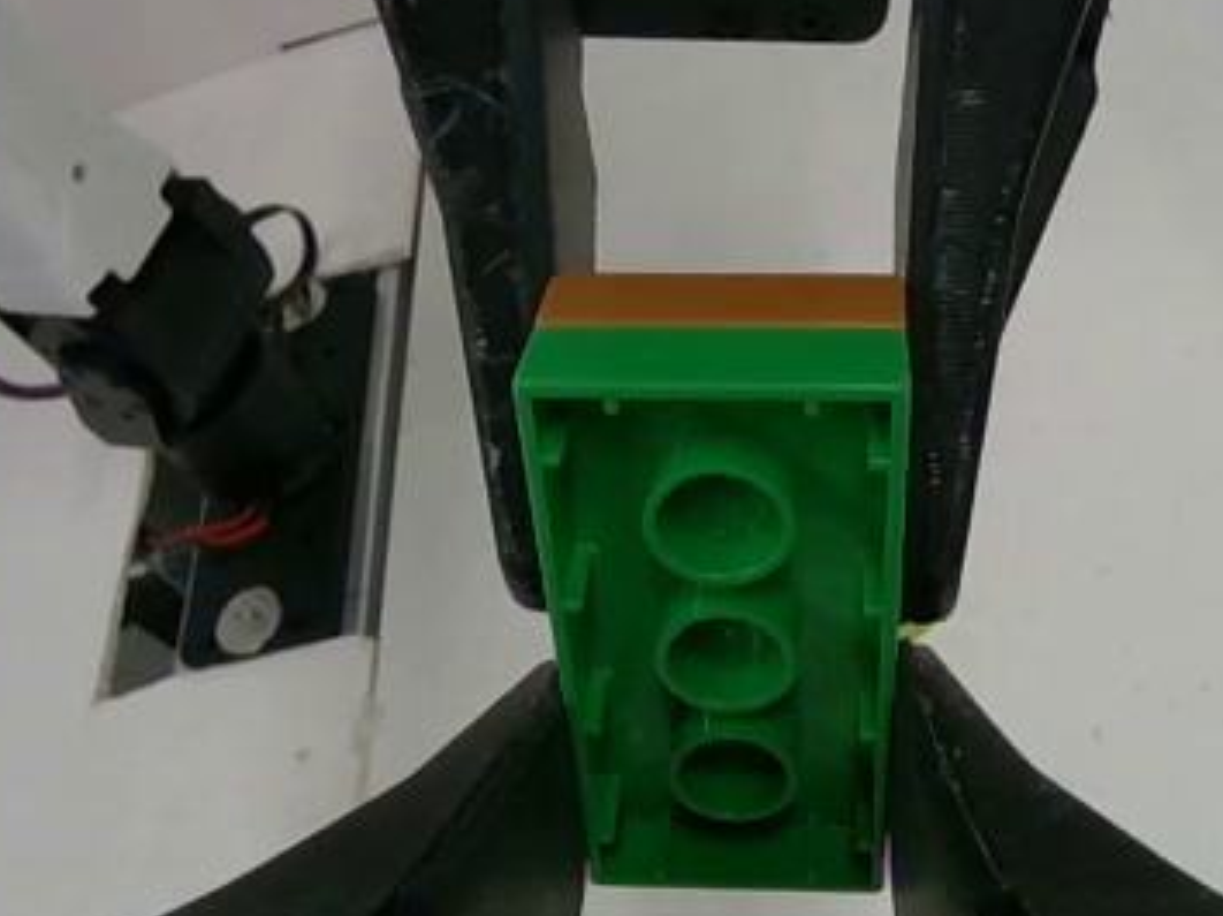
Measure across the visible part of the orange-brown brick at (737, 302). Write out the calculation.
True span ≈ 3.2 cm
Edges: (544, 302), (903, 302)
Apparent span = 903 - 544 = 359 px
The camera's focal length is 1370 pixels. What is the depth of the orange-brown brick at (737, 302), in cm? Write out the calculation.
Depth = focal length × true span / apparent span = 1370 × 3.2 / 359 = 12.2 cm
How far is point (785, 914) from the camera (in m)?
0.43
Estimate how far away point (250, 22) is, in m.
0.74
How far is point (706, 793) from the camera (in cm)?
14.3
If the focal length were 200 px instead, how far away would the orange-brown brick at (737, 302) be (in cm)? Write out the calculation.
Depth = focal length × true span / apparent span = 200 × 3.2 / 359 = 1.8 cm
